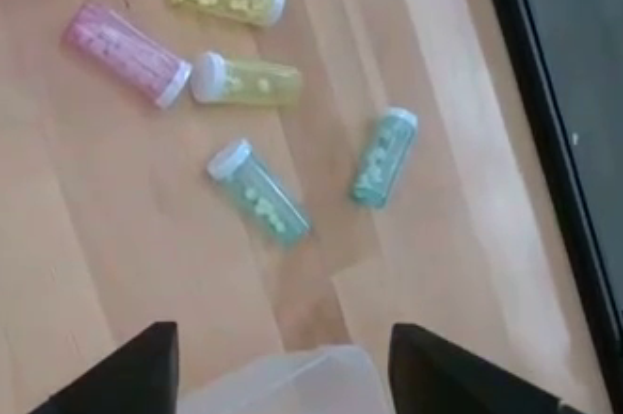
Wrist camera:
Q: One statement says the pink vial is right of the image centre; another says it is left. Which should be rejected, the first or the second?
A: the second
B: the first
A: B
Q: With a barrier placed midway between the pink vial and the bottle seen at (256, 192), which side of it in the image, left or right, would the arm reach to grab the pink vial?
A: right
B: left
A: B
